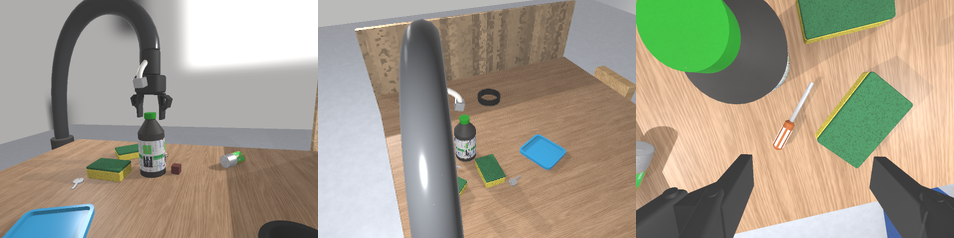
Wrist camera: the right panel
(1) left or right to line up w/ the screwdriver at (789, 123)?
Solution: left
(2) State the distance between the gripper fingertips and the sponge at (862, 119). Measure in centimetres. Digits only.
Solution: 12.5
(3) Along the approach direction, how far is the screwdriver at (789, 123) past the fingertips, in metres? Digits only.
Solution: 0.113
